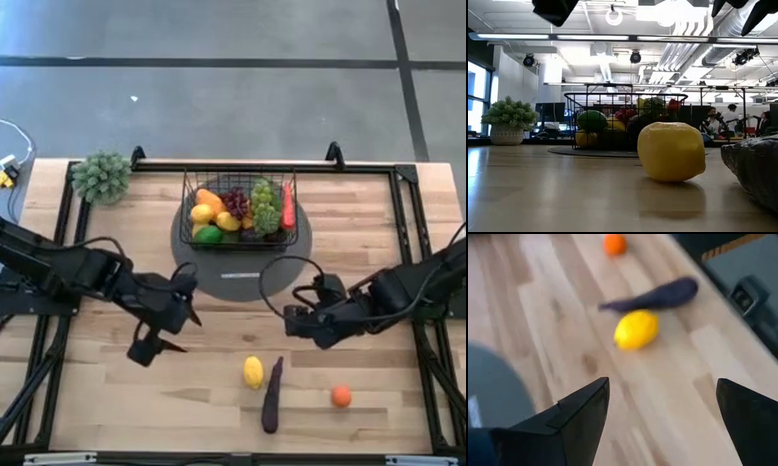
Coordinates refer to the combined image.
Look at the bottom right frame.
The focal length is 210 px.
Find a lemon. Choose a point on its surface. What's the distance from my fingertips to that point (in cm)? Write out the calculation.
Where the fingertips would meet: pixel (667, 388), depth ≈ 11.0 cm
Lemon: pixel (636, 330), depth ≈ 28.6 cm
Ahead = object depth - fingertip depth = 28.6 - 11.0 = 17.6 cm
Right of the fingertips ≈ -2.6 cm
Down from the fingertips ≈ -4.8 cm
Straight-line distance = √(ahead² + right² + down²) = √(17.6² + (-2.6)² + (-4.8)²) = 18.4 cm
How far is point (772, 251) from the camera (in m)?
1.628
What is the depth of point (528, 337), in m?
0.323
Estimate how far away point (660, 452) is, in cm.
25.6
